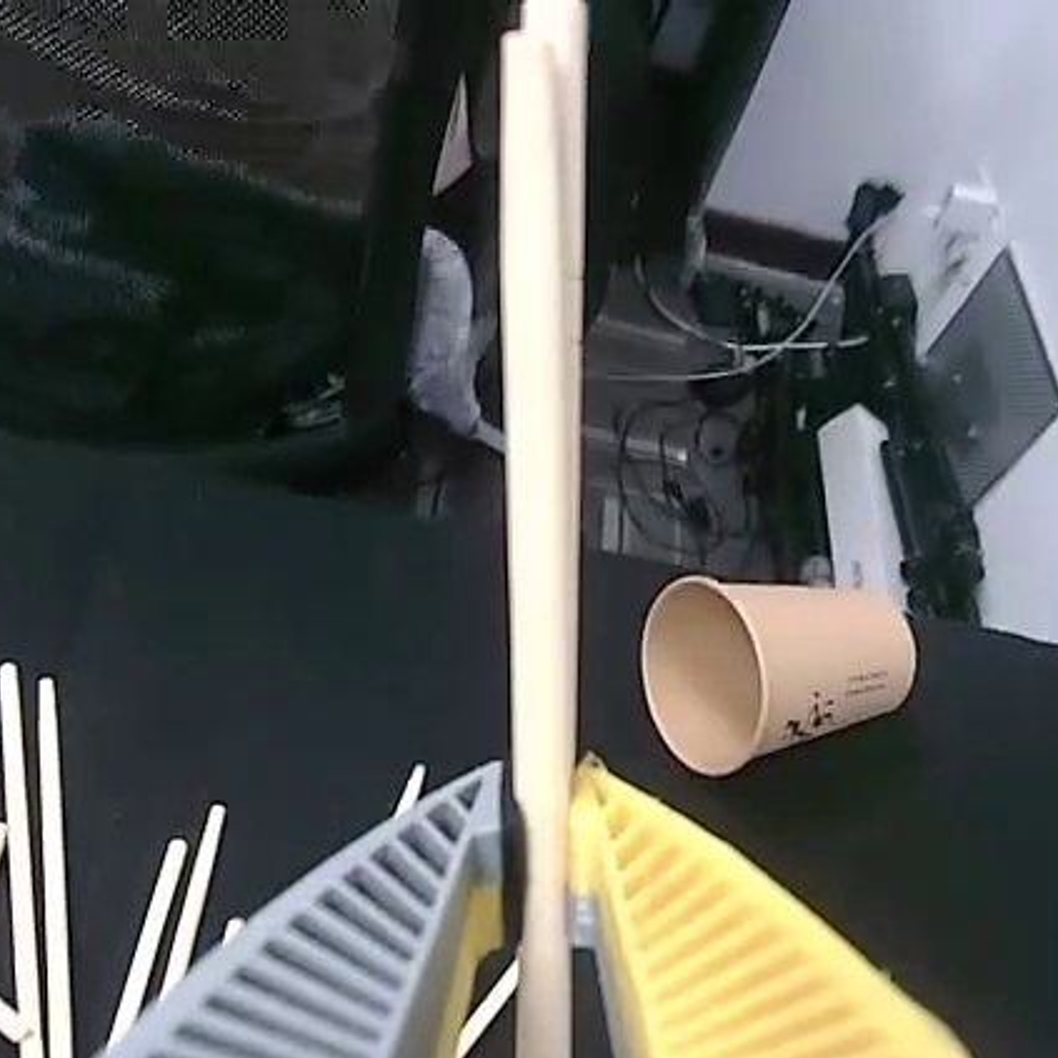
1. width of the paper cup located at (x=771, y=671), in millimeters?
60 mm
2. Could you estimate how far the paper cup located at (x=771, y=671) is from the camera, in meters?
0.388 m
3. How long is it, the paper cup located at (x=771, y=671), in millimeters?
105 mm
